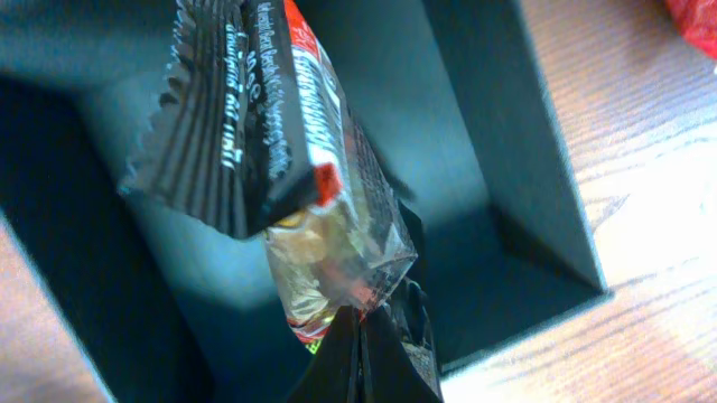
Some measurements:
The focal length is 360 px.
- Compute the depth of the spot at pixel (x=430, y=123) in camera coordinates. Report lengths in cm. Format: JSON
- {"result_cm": 21.2}
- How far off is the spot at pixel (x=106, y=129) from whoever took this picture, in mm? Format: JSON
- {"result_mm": 188}
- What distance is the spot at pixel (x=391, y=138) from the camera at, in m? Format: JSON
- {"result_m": 0.210}
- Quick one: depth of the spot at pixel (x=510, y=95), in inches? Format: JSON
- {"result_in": 6.2}
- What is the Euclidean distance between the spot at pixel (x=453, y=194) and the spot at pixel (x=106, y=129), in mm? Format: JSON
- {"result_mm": 194}
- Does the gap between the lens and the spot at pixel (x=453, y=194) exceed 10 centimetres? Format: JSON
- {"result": true}
